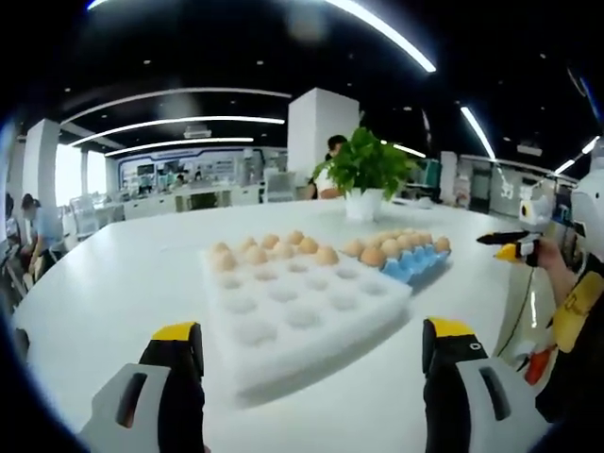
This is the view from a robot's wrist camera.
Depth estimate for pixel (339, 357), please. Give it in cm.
Looks like 17.2 cm.

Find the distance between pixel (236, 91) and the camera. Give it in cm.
Maybe 296.8 cm.

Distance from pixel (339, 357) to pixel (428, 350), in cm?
My estimate is 12.2 cm.

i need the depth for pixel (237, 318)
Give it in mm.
Looks like 188 mm.

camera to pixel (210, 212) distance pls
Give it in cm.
The depth is 88.6 cm.

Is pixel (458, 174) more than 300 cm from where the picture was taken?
yes

